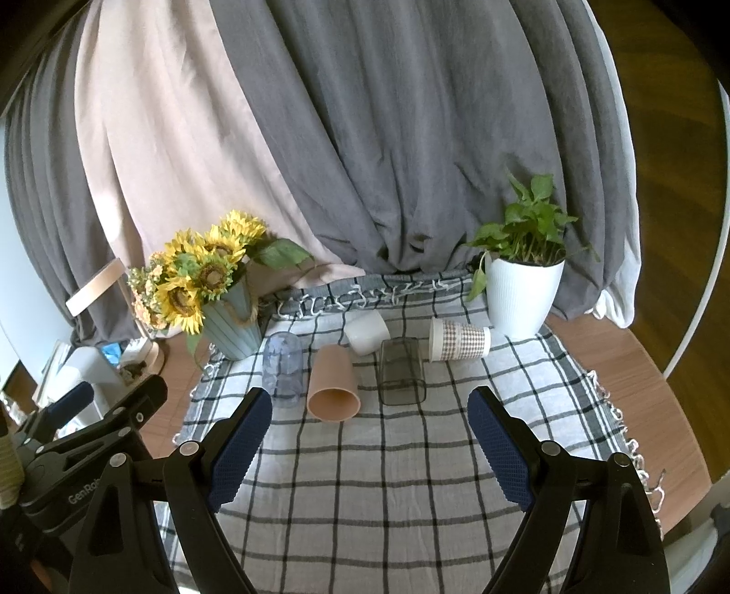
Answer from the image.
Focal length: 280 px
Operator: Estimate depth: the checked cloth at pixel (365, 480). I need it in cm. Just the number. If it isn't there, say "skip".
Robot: 30.6
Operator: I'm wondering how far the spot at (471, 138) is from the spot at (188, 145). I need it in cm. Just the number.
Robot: 55.0
